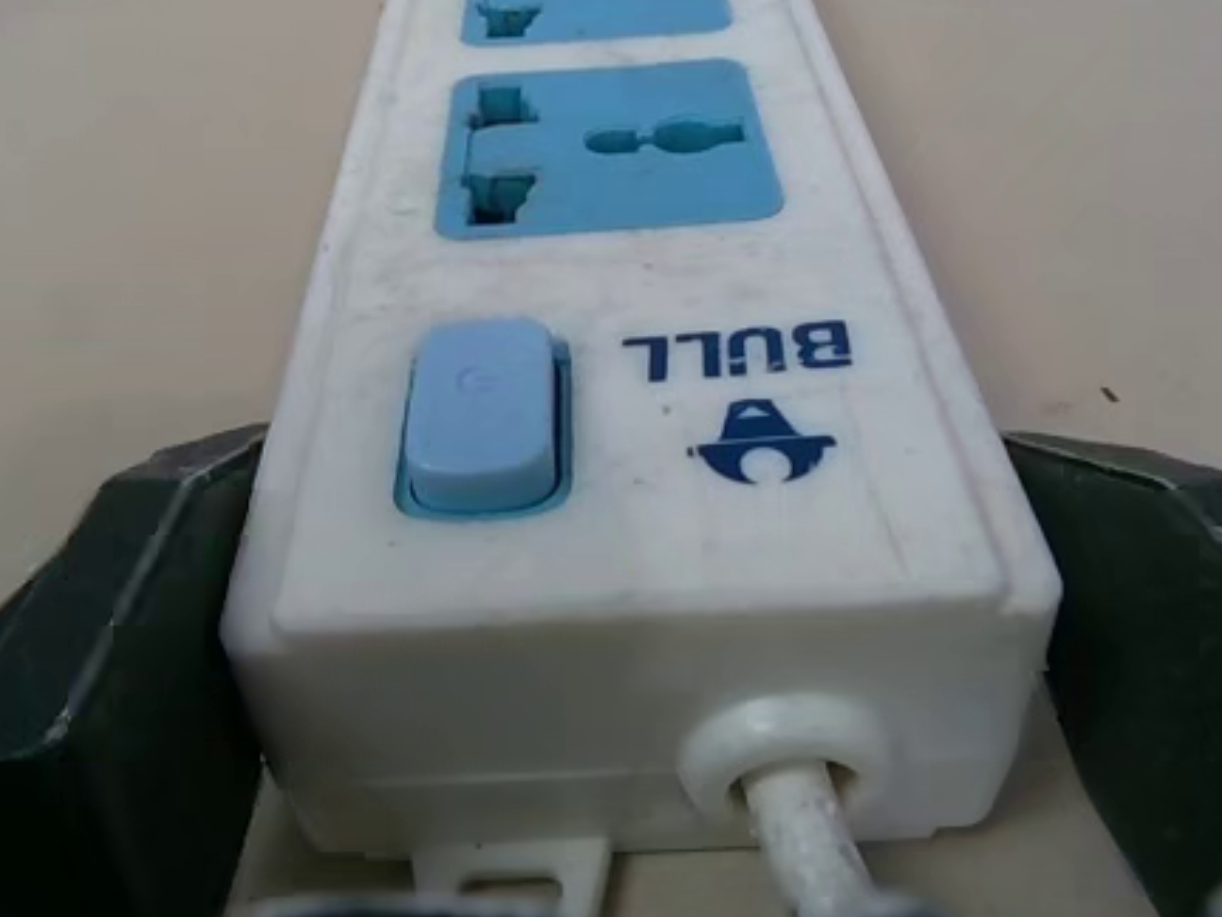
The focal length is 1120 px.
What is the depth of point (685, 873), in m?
0.089
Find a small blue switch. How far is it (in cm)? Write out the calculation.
Location: (482, 431)
Edge pixels: (408, 416), (555, 416)
Span in the image = 555 − 408 = 147 px
Physical span ≈ 1.1 cm
Distance from the camera = focal length × physical span / span in the image = 1120 × 1.1 / 147 = 8.4 cm
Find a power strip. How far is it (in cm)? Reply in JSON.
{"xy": [637, 508], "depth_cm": 7.7}
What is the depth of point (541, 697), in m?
0.076
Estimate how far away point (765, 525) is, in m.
0.076
